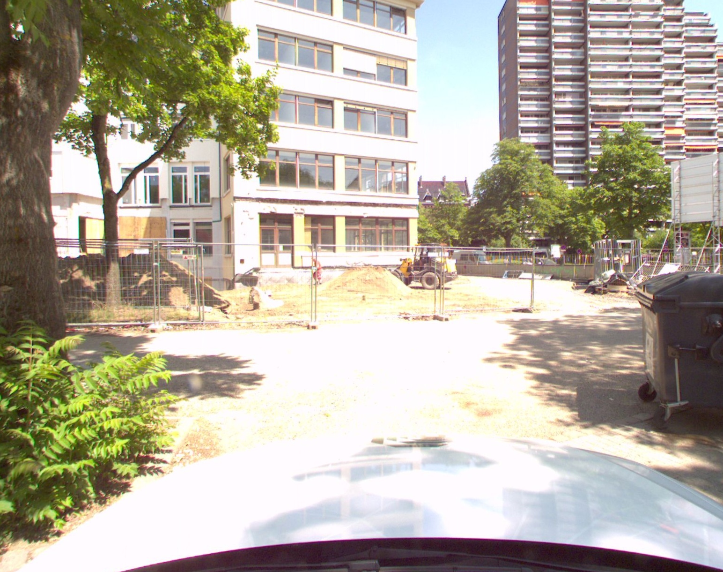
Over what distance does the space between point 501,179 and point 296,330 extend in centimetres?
4025

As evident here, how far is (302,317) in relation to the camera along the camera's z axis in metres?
13.0

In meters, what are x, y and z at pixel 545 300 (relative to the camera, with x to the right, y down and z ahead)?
(7.45, 0.59, 17.77)

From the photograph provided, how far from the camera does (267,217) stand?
3563 cm

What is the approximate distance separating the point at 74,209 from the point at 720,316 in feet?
119

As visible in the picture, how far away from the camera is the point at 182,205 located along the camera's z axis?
34.7 m

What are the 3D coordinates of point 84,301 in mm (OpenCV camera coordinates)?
(-8220, 418, 14467)

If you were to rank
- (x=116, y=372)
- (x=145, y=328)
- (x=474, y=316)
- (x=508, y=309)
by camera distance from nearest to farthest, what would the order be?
1. (x=116, y=372)
2. (x=145, y=328)
3. (x=474, y=316)
4. (x=508, y=309)

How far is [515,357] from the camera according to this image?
23.8 feet

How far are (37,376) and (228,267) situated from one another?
2965 centimetres

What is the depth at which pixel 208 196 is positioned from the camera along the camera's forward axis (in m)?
41.7

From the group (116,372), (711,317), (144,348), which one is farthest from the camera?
(144,348)

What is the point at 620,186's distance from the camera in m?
29.6

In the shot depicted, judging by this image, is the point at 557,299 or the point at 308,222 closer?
the point at 557,299

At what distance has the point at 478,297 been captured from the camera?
19100 millimetres

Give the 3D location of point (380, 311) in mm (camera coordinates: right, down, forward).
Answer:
(666, 767, 14380)

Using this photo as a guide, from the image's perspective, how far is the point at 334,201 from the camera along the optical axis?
3130 cm

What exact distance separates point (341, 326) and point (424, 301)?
6713mm

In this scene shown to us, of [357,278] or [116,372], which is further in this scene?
[357,278]

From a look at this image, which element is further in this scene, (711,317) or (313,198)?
(313,198)

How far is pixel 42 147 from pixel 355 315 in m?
10.2

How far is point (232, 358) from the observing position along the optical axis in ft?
25.8

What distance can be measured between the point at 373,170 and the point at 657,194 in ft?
63.8
